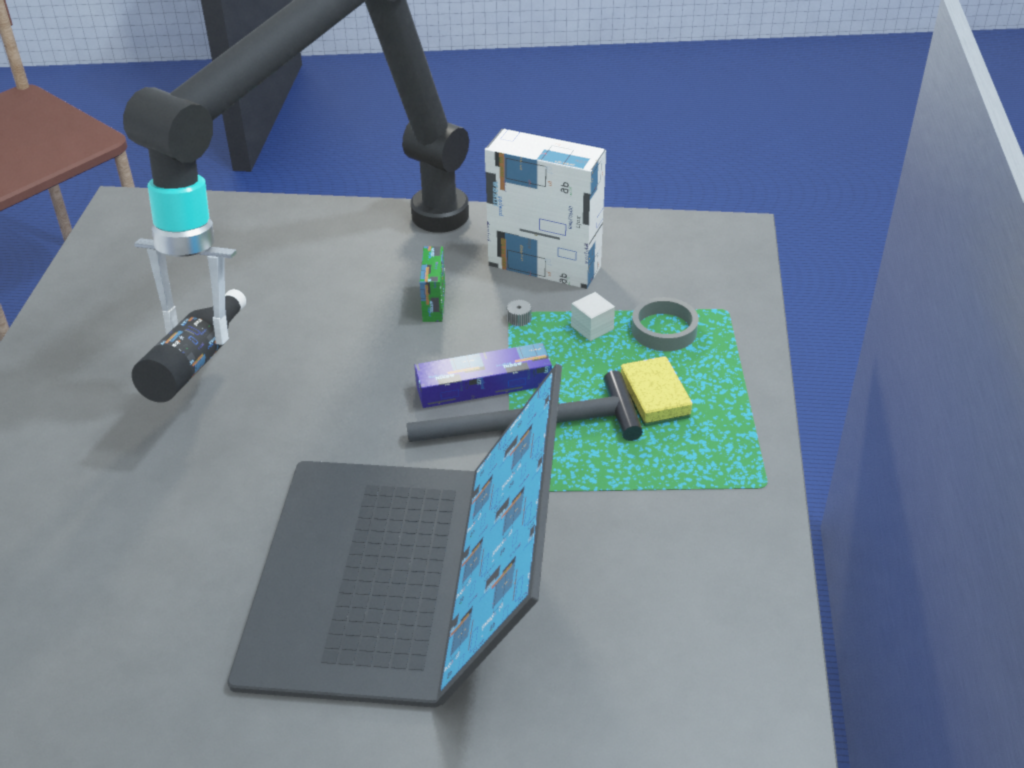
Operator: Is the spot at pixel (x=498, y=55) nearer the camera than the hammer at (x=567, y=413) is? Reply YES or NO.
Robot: NO.
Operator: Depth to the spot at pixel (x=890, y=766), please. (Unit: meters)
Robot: 1.78 meters.
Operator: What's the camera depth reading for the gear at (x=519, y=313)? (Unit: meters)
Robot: 1.74 meters.
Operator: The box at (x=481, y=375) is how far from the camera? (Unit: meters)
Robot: 1.62 meters.
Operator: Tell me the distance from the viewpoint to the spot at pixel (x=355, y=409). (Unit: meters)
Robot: 1.63 meters.
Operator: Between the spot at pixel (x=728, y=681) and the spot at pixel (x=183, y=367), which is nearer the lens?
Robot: The spot at pixel (x=728, y=681).
